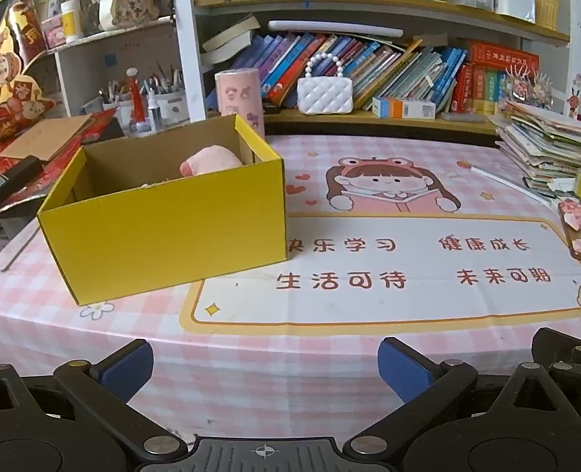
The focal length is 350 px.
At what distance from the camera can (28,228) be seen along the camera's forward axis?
48.6cm

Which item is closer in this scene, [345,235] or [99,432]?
[99,432]

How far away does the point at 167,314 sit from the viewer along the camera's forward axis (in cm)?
32.7

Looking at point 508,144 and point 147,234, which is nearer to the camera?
point 147,234

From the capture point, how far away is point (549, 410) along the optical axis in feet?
0.210

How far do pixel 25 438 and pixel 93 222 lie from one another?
0.285m

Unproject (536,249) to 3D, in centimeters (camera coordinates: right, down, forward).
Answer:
(34.0, 1.3, 40.3)

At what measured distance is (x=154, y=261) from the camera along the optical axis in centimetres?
33.8

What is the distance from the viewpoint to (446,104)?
0.809m

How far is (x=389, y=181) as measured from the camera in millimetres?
575

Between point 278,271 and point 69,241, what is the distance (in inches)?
8.67

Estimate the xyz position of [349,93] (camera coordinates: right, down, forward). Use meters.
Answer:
(0.139, -0.329, 0.764)

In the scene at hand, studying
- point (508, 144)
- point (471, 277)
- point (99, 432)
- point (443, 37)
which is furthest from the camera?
point (443, 37)

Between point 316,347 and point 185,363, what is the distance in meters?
0.124

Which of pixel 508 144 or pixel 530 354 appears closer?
pixel 530 354

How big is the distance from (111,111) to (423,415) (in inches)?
38.74

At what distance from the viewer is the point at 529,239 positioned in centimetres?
42.2

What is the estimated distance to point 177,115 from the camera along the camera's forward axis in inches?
36.24

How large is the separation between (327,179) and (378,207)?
0.117 m

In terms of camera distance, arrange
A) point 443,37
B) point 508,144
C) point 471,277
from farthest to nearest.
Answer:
1. point 443,37
2. point 508,144
3. point 471,277

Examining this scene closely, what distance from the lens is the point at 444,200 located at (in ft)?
1.696

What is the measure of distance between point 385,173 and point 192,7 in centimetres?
55.1

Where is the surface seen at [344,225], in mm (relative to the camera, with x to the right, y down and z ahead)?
(70, -14, 459)
